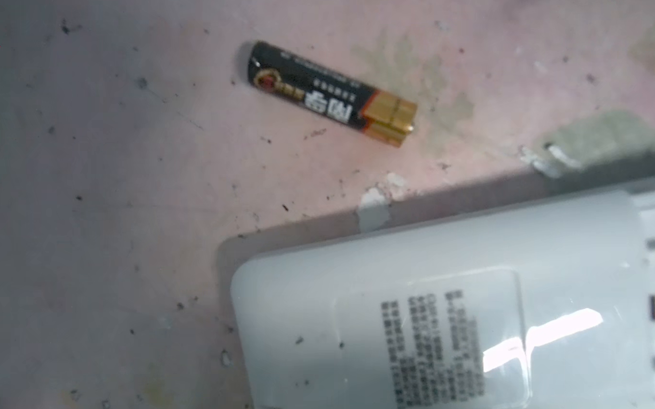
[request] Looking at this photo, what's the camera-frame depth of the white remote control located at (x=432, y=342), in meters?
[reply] It's roughly 0.076 meters from the lens.
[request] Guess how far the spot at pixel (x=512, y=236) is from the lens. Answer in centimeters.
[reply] 7.7 centimeters from the camera.
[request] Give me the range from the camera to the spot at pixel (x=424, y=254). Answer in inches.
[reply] 3.1 inches.
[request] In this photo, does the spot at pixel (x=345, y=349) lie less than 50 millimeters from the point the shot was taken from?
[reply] No
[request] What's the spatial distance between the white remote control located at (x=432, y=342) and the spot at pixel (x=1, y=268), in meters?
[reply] About 0.132 meters.
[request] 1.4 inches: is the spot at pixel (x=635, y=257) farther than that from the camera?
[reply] Yes
